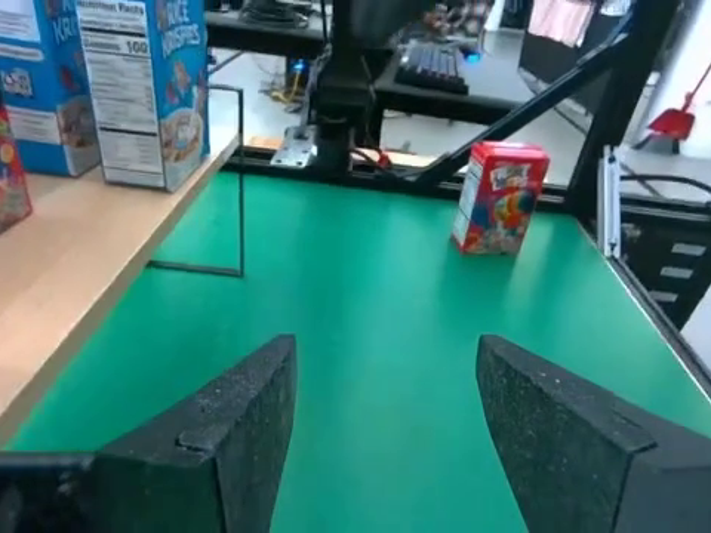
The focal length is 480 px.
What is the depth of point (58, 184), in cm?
27.8
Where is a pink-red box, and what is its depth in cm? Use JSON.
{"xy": [507, 171], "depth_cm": 50.7}
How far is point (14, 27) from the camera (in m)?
0.24
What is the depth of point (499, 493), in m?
0.30
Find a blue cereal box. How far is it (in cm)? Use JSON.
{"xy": [141, 36], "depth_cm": 23.7}
